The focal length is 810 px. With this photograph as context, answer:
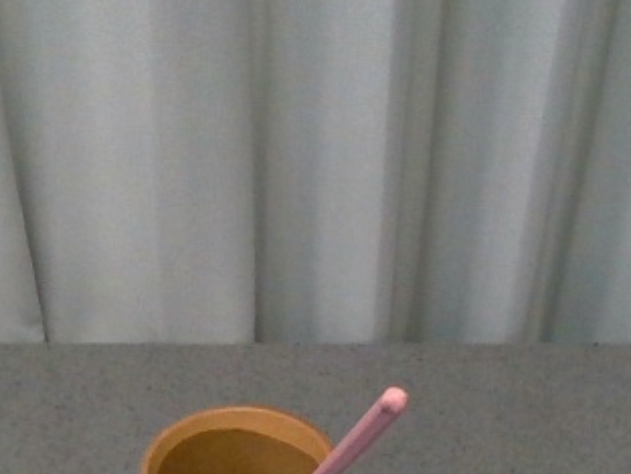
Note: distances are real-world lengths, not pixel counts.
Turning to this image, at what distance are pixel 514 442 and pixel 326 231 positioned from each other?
0.21m

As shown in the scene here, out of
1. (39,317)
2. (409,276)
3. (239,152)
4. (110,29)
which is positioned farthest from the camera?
(409,276)

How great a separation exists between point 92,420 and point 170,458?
0.23 metres

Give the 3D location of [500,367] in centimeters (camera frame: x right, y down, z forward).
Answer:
(14.5, 10.4, 63.9)

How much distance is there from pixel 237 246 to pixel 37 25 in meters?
0.21

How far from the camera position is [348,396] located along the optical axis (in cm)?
59.5

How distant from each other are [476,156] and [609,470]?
25.3 cm

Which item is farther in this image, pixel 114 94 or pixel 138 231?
pixel 138 231

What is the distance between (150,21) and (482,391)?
354mm

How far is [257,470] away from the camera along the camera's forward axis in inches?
14.72

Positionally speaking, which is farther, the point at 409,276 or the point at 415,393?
the point at 409,276

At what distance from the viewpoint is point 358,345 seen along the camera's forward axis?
65.7 cm

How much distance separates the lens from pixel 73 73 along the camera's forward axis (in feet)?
1.89

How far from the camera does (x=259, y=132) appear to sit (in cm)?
62.5

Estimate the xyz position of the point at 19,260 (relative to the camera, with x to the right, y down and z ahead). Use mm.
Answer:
(-231, 18, 615)

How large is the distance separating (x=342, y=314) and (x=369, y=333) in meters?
0.03

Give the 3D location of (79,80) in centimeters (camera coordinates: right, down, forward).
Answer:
(-16.9, -11.2, 57.8)

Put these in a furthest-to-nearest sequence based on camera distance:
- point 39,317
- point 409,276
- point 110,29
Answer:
point 409,276
point 39,317
point 110,29

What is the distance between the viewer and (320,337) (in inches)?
26.94

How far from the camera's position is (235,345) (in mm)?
650

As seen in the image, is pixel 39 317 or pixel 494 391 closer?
pixel 494 391

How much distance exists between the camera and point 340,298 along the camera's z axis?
66.2cm

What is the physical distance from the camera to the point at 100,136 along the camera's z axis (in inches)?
23.23
